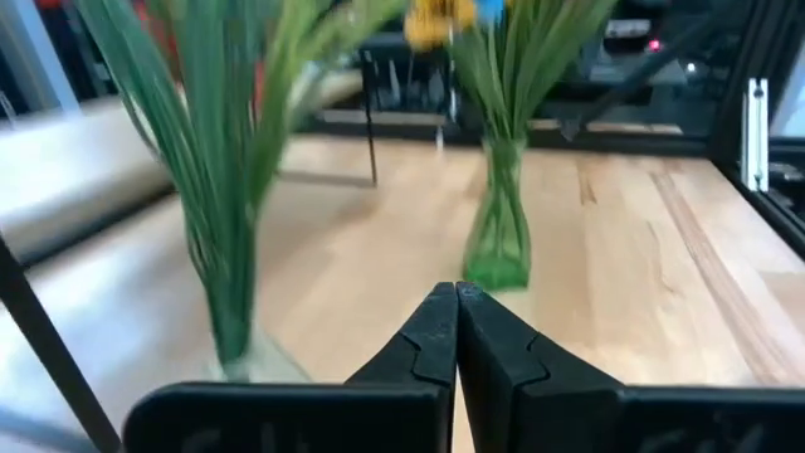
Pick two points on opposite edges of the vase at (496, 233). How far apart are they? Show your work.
Actual size ≈ 13.0 cm
Edge pixels: (496, 137), (496, 290)
Size in the image = 290 − 137 = 153 px
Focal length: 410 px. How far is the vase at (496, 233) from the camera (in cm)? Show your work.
Depth = focal length × actual size / size in the image = 410 × 13.0 / 153 = 34.8 cm
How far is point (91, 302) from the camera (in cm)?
36.4
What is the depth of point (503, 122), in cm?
29.4
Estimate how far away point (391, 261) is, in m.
0.402
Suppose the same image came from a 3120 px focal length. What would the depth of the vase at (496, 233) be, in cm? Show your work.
Depth = focal length × actual size / size in the image = 3120 × 13.0 / 153 = 265.1 cm
